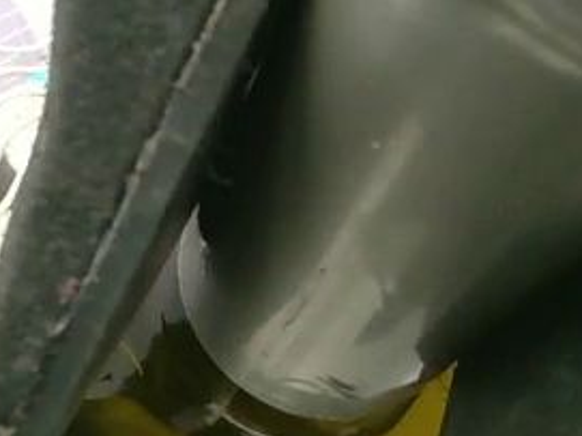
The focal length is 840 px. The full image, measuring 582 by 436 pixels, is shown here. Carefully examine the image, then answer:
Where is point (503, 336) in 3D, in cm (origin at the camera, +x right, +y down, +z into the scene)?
(1.8, 1.0, 7.1)

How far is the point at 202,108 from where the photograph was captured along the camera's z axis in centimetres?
4.4

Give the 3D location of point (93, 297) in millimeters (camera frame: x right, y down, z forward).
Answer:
(-12, 5, 49)

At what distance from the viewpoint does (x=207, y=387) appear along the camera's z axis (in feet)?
0.31

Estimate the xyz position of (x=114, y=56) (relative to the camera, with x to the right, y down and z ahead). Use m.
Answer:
(-0.009, -0.008, 0.043)

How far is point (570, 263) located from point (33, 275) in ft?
0.12

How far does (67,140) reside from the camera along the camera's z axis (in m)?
0.04

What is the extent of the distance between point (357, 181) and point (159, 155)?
0.01 meters

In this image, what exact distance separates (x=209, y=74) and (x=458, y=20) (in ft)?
0.04

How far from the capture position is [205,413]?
3.70 inches

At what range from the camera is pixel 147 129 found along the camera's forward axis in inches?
1.75

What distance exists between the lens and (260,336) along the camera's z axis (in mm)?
80

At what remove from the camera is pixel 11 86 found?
750mm

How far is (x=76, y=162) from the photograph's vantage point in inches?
1.77

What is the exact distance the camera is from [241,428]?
0.09 metres
